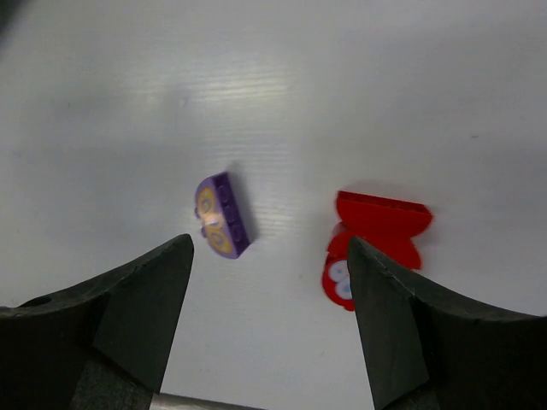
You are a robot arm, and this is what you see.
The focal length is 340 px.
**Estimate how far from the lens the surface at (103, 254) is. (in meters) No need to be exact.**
That's 0.31 meters.

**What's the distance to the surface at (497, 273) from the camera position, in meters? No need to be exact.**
It's about 0.24 meters away.

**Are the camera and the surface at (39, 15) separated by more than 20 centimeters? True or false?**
true

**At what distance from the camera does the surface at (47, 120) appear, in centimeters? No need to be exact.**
It's 30 centimeters away.

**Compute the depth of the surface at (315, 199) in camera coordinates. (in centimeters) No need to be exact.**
The camera is 26 centimeters from the surface at (315, 199).

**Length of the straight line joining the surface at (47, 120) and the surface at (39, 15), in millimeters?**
Close to 84 millimeters.

